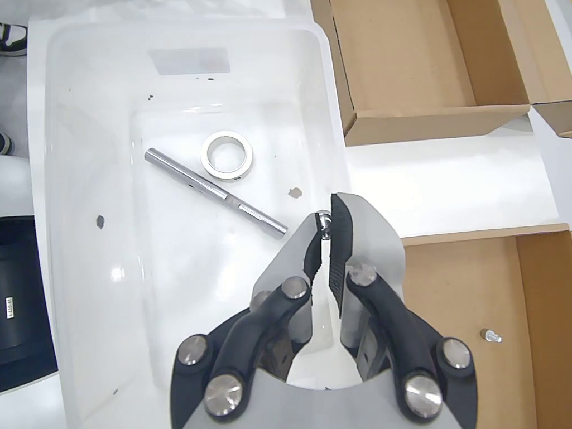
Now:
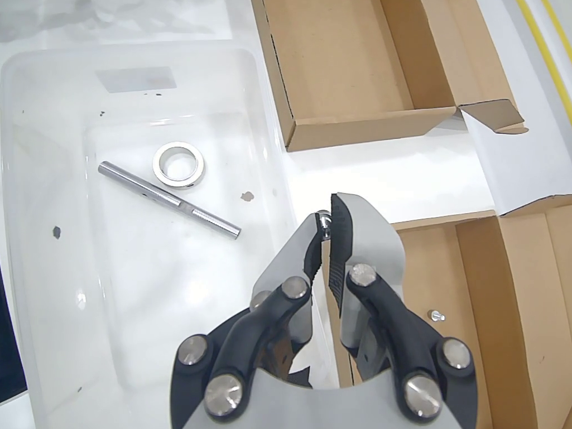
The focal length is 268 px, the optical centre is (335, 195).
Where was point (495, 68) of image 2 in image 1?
[562, 66]
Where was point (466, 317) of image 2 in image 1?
[521, 340]
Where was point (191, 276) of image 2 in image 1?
[234, 275]
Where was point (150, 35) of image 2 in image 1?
[202, 16]
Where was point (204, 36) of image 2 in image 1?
[256, 19]
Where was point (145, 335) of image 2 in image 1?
[184, 335]
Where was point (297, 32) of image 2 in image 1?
[353, 18]
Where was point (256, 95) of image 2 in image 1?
[317, 83]
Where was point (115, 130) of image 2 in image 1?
[163, 115]
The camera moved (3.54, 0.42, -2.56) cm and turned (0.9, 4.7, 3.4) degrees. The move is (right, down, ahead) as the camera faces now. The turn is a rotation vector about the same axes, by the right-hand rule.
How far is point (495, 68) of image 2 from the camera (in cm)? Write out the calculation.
In image 1: (562, 66)
Lens distortion: too large to triangulate
Depth ≈ 49.5 cm
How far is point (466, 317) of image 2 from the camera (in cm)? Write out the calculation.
In image 1: (521, 340)
Lens distortion: too large to triangulate
Depth ≈ 36.1 cm
